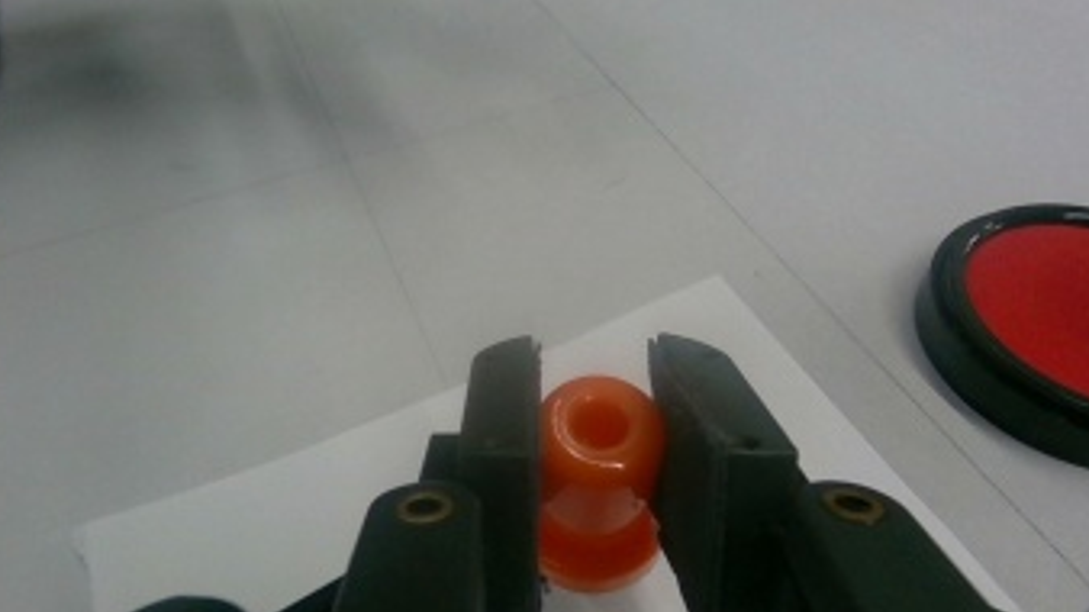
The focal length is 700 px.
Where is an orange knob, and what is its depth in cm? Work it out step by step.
Position in the image: (597, 417)
Opposite edges: (598, 591), (603, 378)
Apparent span = √((603 − 598)² + (591 − 378)²) = 213 px
Real span ≈ 2.8 cm
Depth = focal length × real span ÷ apparent span = 700 × 2.8 ÷ 213 = 9.2 cm
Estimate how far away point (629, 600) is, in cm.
12.8
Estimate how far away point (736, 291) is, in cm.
17.4
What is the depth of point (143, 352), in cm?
17.0
